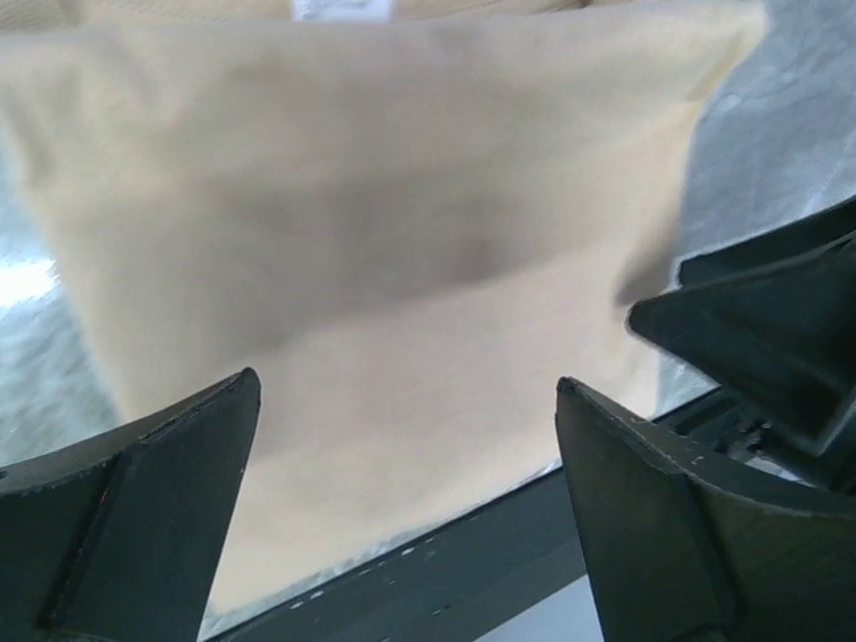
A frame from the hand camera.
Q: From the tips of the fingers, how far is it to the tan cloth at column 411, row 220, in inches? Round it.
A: 3 inches
